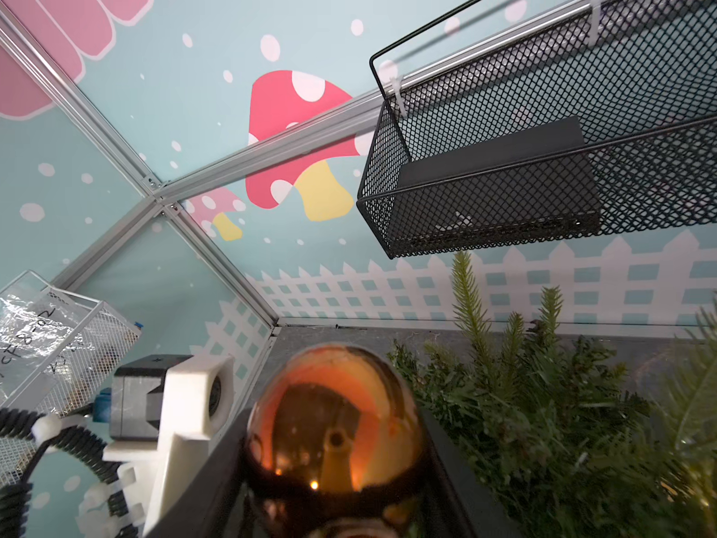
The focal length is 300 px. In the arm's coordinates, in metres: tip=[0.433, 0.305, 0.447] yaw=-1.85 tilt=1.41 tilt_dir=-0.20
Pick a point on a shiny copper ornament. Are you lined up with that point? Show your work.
Shiny copper ornament: at (316, 449)
Where the gripper would land if lowered vertically: (354, 435)
Offset right in the picture ≈ 0.004 m
Offset up in the picture ≈ -0.015 m
Picture right, in the arm's axes = (cos(yaw), sin(yaw)) = (cos(-1.85), sin(-1.85)) = (-0.276, -0.961)
Picture up, in the arm's axes = (-sin(yaw), cos(yaw)) = (0.961, -0.276)
Move = offset right × picture right + offset up × picture up = 0.004 × (-0.276, -0.961) + (-0.015) × (0.961, -0.276) = (-0.016, 0.000) m
Goal = tip + move = (0.433, 0.305) + (-0.016, 0.000) = (0.417, 0.305) m
Length of the move = √((-0.016)² + 0.000²) = 0.016 m
Lined up (within 0.02 m)? 0.016 < 0.02, so yes
